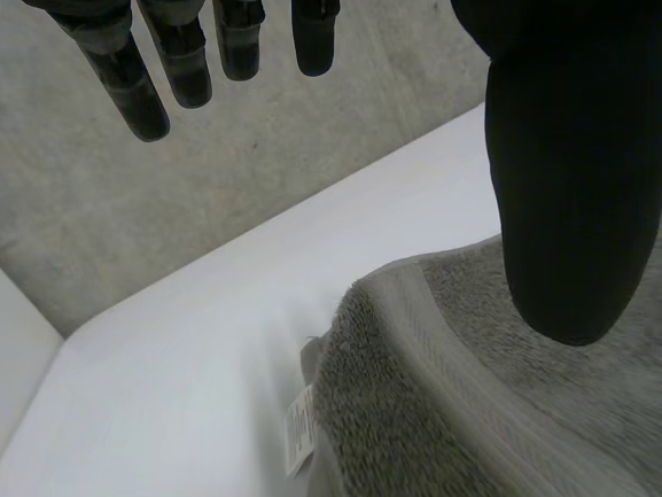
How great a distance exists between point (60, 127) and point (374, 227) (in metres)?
0.397

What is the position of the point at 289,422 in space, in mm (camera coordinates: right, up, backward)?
(-26, -110, -284)

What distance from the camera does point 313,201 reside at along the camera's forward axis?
0.629m

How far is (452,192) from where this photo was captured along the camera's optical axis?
48.0cm

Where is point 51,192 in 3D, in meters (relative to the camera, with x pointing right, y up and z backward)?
(-0.349, 0.070, -0.559)

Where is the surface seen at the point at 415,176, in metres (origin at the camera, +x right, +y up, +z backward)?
(0.105, 0.089, -0.555)

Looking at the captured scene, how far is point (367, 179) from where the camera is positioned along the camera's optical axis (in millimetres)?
610

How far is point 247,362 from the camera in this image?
36.5 centimetres

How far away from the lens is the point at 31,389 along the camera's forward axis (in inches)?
19.31

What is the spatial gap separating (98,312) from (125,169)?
0.667 feet

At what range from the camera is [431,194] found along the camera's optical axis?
49.5 centimetres

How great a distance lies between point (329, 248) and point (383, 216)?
71mm

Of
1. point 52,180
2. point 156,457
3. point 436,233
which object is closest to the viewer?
point 156,457

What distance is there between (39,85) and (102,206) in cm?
15.4

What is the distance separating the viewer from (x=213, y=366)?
1.239 feet

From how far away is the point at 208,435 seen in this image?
305mm

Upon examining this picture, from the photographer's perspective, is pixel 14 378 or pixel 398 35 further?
pixel 398 35

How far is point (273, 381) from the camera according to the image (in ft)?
1.088

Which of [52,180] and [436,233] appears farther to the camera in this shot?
[52,180]

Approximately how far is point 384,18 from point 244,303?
0.421 metres

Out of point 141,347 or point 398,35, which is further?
point 398,35

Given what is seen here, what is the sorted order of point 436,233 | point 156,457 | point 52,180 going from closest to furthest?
point 156,457 < point 436,233 < point 52,180

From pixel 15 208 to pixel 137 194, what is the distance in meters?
0.143
